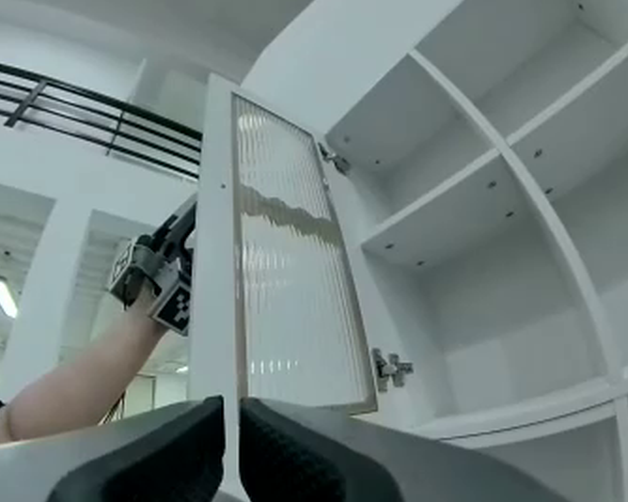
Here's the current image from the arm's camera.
Question: How far is the point at x=38, y=324 located from the point at x=465, y=160, in cm? A rough figure will do. Leave out the unit.
Answer: 171

Question: Range to the cabinet door at pixel x=282, y=264, in cm? A rough figure will do. Leave out the unit.
Answer: 39

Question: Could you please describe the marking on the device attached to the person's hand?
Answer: Black-and-white square marker patterns

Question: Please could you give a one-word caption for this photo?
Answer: Cabinet

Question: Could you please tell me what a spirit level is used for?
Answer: A spirit level is used to check whether a surface is perfectly horizontal or vertical.

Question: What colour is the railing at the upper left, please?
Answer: Black

Question: What's the as-the-crow-flies distance from the cabinet door at pixel x=282, y=264 to the point at x=222, y=85, in cm? A rough figure will do. Leave out the unit.
Answer: 42

